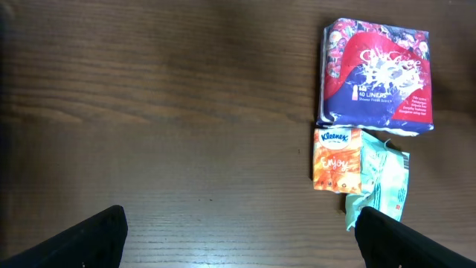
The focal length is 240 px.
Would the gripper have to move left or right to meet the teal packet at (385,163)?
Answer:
Right
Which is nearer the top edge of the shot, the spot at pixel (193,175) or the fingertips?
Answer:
The spot at pixel (193,175)
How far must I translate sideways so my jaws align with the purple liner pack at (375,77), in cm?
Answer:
15.0 centimeters to the right
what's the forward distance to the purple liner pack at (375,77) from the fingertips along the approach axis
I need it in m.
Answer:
0.194 meters
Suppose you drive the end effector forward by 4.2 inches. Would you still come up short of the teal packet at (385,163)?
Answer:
Yes
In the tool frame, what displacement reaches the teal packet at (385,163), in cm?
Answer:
17.4 centimeters to the right / 8.4 centimeters down / 17.1 centimeters forward
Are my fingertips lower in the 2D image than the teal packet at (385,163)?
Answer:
Yes
